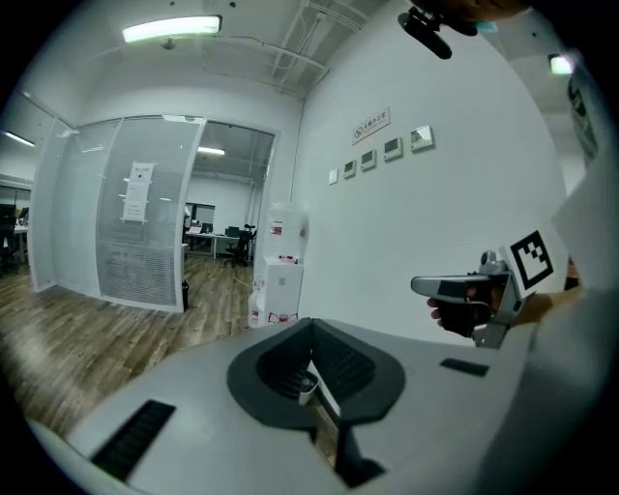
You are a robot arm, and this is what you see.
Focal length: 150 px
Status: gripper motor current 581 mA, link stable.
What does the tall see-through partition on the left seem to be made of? It seems to be made of glass panels in a pale frame.
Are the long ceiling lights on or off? They are on.
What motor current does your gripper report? 581 mA
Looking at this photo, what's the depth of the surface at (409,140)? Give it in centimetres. 41.1 centimetres
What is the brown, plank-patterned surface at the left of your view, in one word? Floor
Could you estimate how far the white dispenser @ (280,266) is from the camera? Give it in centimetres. 106.3 centimetres
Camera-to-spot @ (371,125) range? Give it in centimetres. 57.3 centimetres
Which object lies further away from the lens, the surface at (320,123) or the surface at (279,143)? the surface at (279,143)
